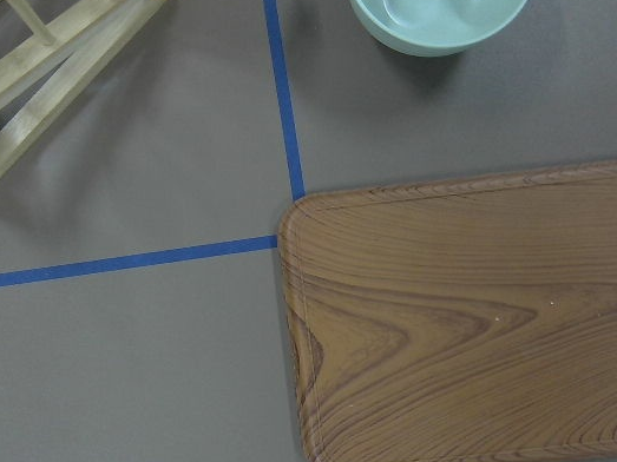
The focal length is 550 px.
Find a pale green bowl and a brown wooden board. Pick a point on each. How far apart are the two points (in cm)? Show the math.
Pale green bowl: at (419, 18), depth ≈ 43.0 cm
Brown wooden board: at (453, 303), depth ≈ 40.8 cm
Gap across the image ≈ 22.4 cm
Depth gap = 43.0 - 40.8 = 2.2 cm
Distance = √(gap across the image² + depth gap²) = √(22.4² + 2.2²) = 22.5 cm
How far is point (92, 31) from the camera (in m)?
0.39
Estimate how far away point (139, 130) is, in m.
0.44
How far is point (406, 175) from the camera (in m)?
0.43
